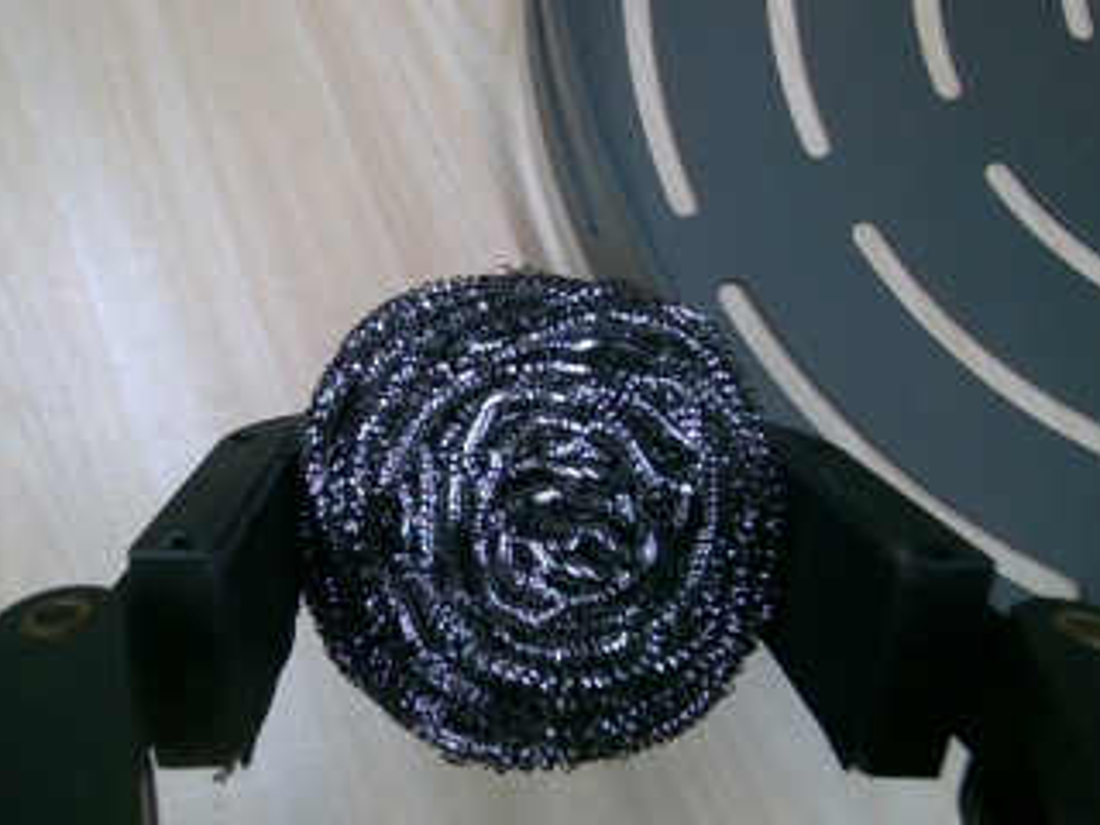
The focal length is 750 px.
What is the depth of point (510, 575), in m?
0.079
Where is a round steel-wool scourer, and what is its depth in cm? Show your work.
Location: (544, 489)
Edges: (537, 275), (550, 763)
Size in pixels = √((550 - 537)² + (763 - 275)²) = 488 px
True size ≈ 5.3 cm
Depth = focal length · true size / size in pixels = 750 · 5.3 / 488 = 8.1 cm
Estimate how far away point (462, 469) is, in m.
0.080
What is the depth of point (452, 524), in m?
0.080
